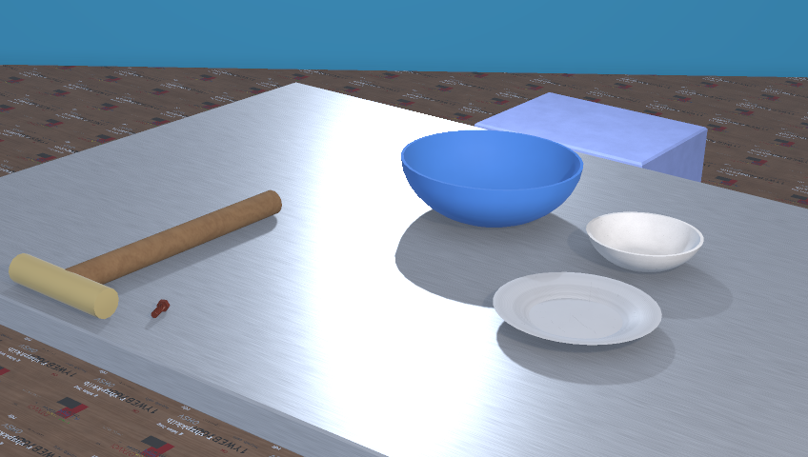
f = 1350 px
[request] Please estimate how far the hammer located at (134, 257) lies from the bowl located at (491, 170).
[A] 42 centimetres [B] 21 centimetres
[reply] [A] 42 centimetres
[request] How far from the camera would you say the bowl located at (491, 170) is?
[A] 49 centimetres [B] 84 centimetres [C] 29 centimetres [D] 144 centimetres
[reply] [D] 144 centimetres
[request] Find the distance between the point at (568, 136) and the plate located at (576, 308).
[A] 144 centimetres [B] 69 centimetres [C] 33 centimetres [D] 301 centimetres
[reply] [A] 144 centimetres
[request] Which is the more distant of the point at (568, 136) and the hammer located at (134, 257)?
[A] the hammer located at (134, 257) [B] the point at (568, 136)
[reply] [B] the point at (568, 136)
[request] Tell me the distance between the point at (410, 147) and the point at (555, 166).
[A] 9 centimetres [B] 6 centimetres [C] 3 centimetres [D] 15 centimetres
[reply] [D] 15 centimetres
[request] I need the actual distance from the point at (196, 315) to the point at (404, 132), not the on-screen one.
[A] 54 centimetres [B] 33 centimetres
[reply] [A] 54 centimetres
